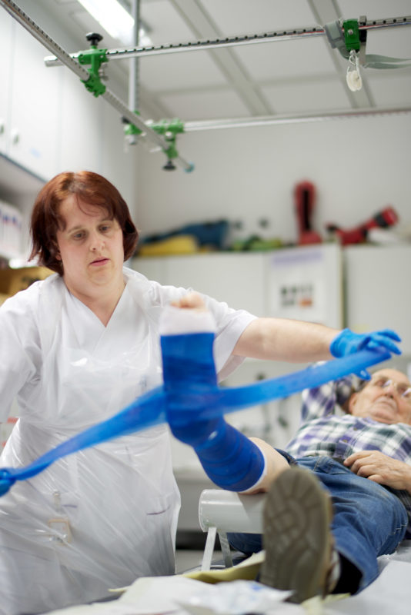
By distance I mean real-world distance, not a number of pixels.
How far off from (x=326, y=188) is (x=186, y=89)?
3.54ft

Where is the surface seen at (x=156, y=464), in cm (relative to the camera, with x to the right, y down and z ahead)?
(-11, 35, 148)

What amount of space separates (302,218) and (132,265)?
110 cm

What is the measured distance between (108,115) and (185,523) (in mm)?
2290

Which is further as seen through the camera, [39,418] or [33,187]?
[33,187]

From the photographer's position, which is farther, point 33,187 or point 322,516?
point 33,187

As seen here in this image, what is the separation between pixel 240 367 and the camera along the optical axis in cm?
404

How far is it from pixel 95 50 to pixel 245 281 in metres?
2.36

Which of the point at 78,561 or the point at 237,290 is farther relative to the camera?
the point at 237,290

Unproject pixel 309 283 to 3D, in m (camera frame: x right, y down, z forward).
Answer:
(0.60, -0.14, 3.84)

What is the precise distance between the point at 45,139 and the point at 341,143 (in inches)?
78.4

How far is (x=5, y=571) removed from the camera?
139 centimetres

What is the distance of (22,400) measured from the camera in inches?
56.3

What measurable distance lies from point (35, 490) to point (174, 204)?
329 centimetres

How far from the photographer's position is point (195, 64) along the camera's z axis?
3.53m

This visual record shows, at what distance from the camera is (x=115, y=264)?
4.77ft

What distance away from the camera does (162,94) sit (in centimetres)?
394

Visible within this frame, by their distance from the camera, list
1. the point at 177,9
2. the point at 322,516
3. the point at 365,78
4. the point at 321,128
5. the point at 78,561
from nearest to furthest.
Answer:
the point at 322,516, the point at 78,561, the point at 177,9, the point at 365,78, the point at 321,128

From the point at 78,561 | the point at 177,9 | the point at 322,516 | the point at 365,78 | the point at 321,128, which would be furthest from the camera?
the point at 321,128

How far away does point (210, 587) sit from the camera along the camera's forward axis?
108 centimetres

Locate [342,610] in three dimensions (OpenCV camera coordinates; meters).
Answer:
(0.22, 0.48, 1.05)

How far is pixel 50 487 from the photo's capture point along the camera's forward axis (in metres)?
1.42

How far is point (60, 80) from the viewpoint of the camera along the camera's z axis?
3160 mm
